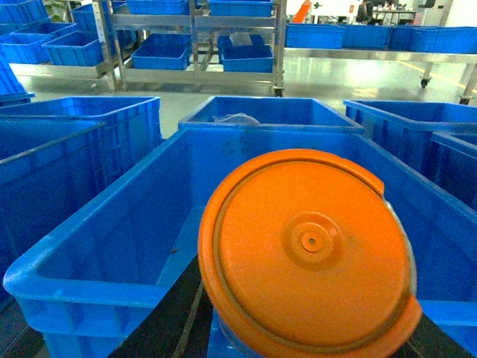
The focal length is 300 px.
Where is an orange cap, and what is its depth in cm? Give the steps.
Pixel: (305, 262)
Edges: (199, 253), (408, 253)
Span in pixels = 408 − 199 = 209 px
True span ≈ 4.4 cm
Distance from the camera = focal length × true span / span in pixels = 300 × 4.4 / 209 = 6.3 cm
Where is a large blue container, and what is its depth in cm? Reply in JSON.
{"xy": [401, 127], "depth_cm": 61.7}
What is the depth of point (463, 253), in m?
0.247
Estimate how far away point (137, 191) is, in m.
0.310
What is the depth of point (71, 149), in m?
0.471
